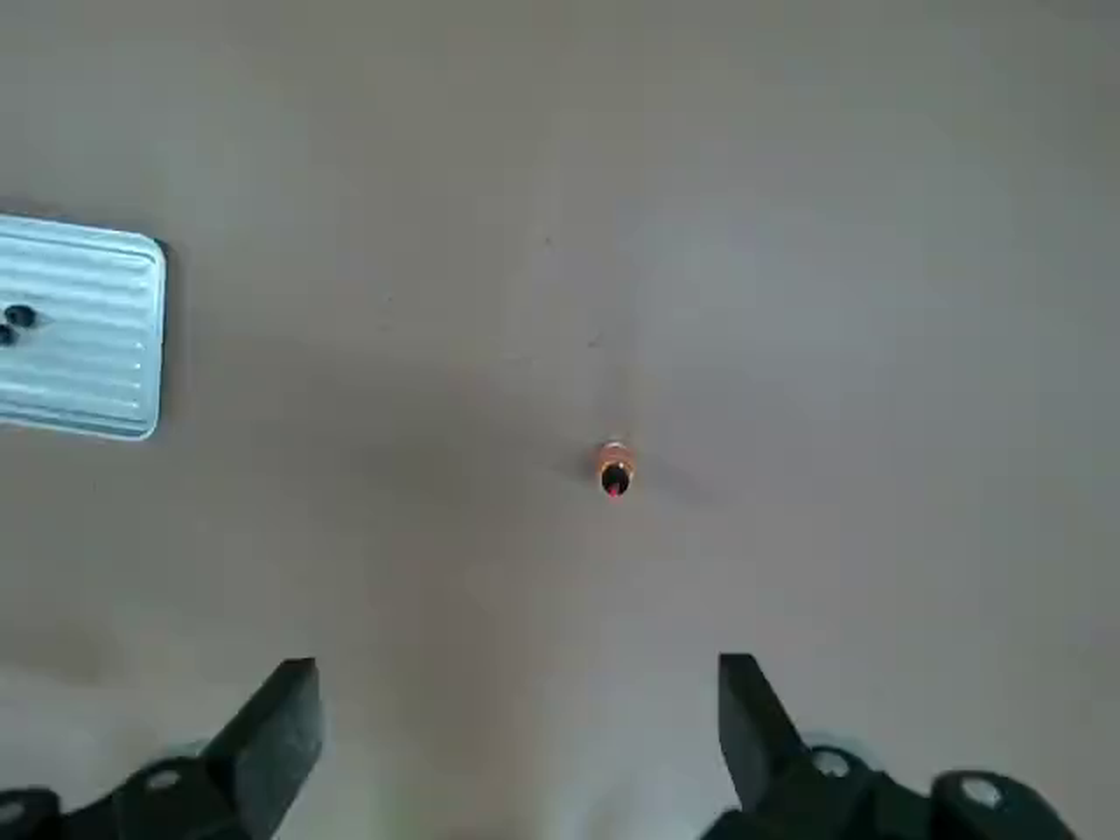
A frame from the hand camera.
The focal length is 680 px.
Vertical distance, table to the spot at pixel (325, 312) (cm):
0.0
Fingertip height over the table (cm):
48.3
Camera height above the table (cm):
62.9
